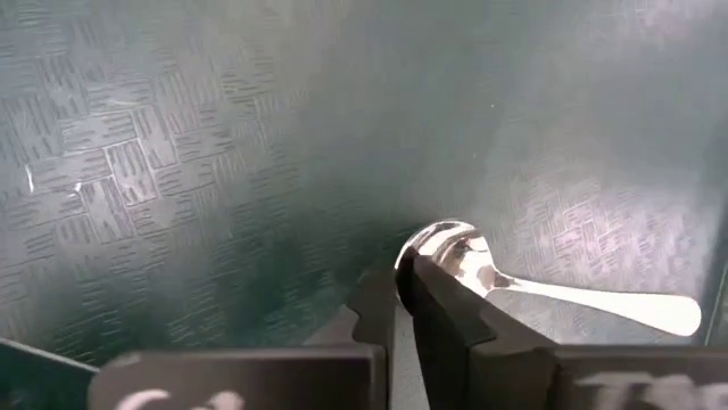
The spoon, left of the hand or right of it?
Right
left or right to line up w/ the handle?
Right
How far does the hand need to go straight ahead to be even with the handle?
56mm
